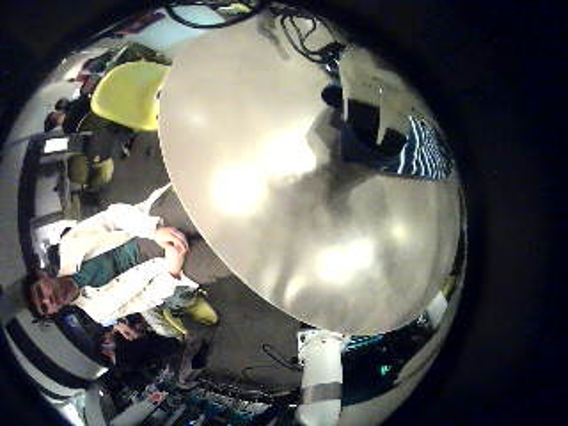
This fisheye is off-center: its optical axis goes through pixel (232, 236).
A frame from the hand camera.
Need depth of the table at (267, 178) from the camera. 0.150 m
I need to know which of the spot at (135, 192) and the spot at (336, 261) is farther from the camera. The spot at (135, 192)
Distance of the spot at (336, 261) relative to the spot at (334, 215)? 0.060 m
Need depth of the spot at (329, 134) from the camera. 0.105 m
I need to know which of the spot at (307, 327) and the spot at (286, 235) is farther from the camera. The spot at (307, 327)
how far away is the spot at (334, 215) from the camera in this shot 0.130 m
0.3 m: is the spot at (300, 201) farther than that from the camera? Return a boolean. False
